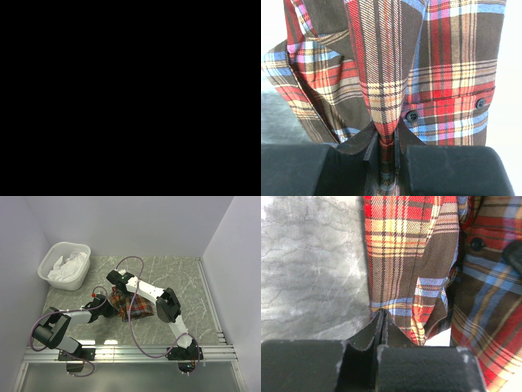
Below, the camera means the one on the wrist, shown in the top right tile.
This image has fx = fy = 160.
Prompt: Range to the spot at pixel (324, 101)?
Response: About 17.1 cm.

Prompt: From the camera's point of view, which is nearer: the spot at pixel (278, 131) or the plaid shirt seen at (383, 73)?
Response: The plaid shirt seen at (383, 73).

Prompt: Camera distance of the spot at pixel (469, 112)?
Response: About 16.2 cm.

